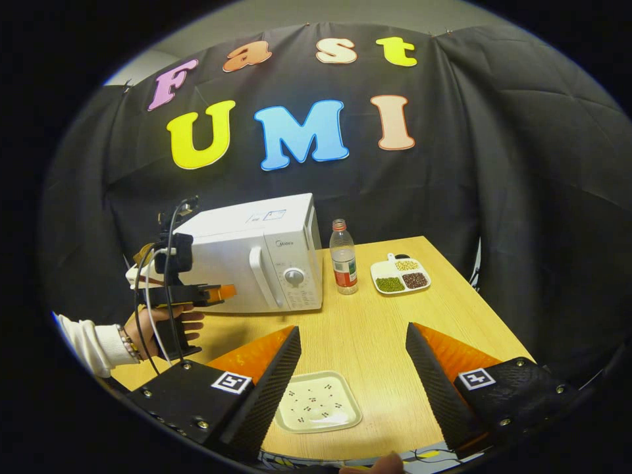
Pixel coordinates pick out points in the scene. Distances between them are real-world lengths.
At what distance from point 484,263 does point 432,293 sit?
1.215 feet

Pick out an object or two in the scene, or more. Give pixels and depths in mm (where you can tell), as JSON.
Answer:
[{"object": "small plate", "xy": [316, 409]}, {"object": "table", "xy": [389, 329], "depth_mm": 392}, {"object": "microwave", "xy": [250, 260], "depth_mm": 408}, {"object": "bottle", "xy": [342, 257], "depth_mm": 490}]

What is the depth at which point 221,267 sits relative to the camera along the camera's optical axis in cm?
44.1

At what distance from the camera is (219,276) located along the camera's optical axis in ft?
1.481

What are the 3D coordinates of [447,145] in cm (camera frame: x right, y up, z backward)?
(51.1, 42.9, -64.8)

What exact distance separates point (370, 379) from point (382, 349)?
0.261 feet

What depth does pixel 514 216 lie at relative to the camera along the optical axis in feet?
1.504

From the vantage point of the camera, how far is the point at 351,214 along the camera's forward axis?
2.597 feet

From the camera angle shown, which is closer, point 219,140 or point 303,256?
point 303,256

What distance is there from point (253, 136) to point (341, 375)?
33.61 inches

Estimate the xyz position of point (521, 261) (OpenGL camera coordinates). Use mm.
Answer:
(678, -92, -443)

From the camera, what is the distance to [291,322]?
46.8 centimetres

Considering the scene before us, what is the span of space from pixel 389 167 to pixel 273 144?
0.445m

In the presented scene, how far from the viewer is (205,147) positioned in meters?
0.678

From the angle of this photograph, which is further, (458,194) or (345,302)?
(458,194)

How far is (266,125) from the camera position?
0.670m

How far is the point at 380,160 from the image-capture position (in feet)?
2.336

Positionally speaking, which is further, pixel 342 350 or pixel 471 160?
pixel 471 160
